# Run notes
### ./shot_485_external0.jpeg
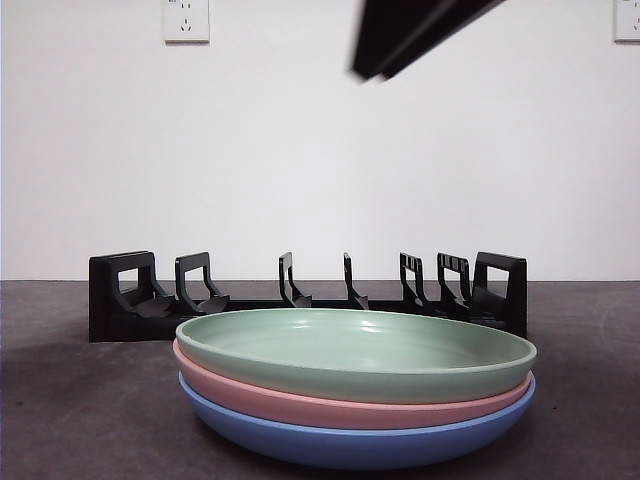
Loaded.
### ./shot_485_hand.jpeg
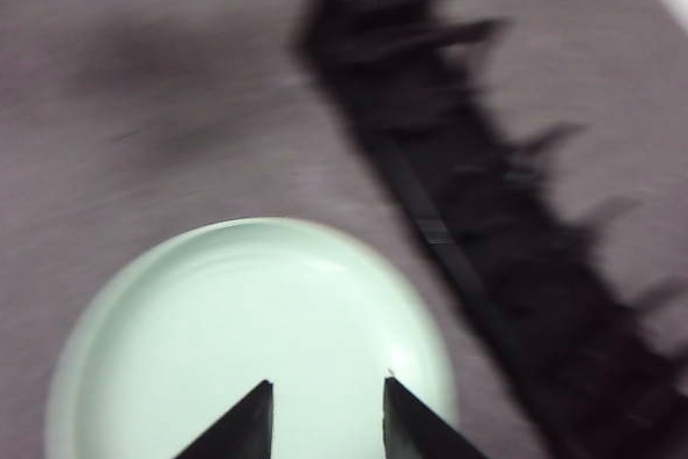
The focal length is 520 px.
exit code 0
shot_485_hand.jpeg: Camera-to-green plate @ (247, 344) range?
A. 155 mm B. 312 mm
B
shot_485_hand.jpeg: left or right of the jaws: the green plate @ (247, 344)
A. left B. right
A
